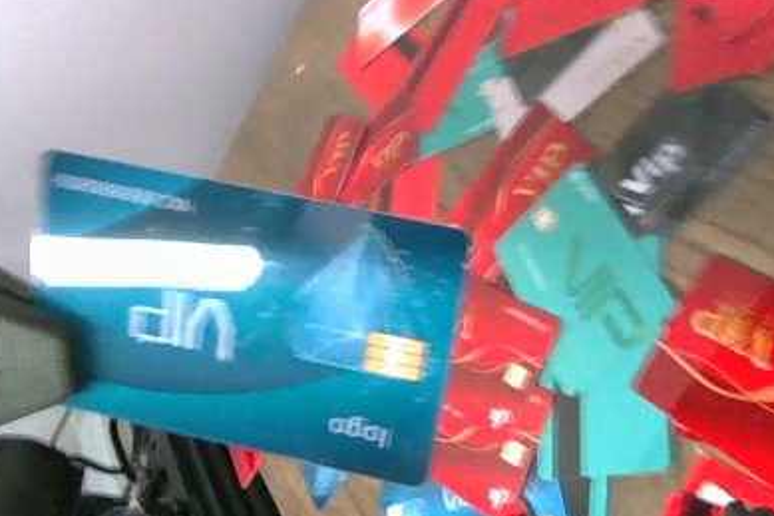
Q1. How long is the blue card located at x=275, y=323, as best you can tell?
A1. Approximately 8.4 cm

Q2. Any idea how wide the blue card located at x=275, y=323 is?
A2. Approximately 5.1 cm

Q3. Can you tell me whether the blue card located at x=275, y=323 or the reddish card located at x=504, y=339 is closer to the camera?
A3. The blue card

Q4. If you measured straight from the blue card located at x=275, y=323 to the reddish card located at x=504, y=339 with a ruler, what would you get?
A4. Approximately 18.7 cm

